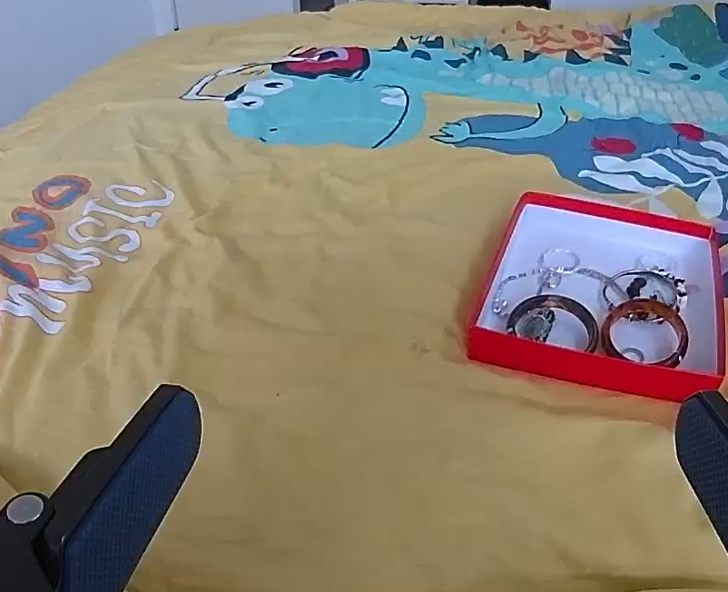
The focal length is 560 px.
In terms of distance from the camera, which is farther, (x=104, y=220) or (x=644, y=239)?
(x=104, y=220)

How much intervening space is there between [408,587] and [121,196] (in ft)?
1.899

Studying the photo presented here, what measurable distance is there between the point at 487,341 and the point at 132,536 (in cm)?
36.4

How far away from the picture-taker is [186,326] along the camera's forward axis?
48.6 cm

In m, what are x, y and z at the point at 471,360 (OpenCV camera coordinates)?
(0.084, 0.052, 0.436)

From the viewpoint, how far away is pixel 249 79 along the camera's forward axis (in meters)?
0.990

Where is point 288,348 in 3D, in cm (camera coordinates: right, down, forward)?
(-6.3, 4.4, 46.1)

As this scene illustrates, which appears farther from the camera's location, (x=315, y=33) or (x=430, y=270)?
(x=315, y=33)

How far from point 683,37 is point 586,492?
113.9 cm

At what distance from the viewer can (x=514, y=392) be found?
0.404 m

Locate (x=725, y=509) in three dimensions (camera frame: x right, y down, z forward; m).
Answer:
(0.063, 0.041, 0.081)

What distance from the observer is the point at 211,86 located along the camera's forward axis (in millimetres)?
979

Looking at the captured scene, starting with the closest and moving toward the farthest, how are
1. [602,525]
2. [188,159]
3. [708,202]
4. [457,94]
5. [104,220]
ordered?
[602,525]
[708,202]
[104,220]
[188,159]
[457,94]

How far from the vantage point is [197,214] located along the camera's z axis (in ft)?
2.070

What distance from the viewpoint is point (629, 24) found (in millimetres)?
1171

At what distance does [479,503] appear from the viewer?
33.5 cm

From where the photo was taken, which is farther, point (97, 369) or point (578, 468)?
point (97, 369)

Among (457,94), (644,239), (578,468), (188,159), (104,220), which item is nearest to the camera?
(578,468)

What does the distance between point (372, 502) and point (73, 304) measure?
1.162ft

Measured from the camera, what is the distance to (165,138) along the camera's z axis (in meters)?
0.796

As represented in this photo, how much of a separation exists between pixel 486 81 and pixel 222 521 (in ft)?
2.695

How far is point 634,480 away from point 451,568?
5.14 inches

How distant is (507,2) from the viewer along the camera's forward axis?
1829mm
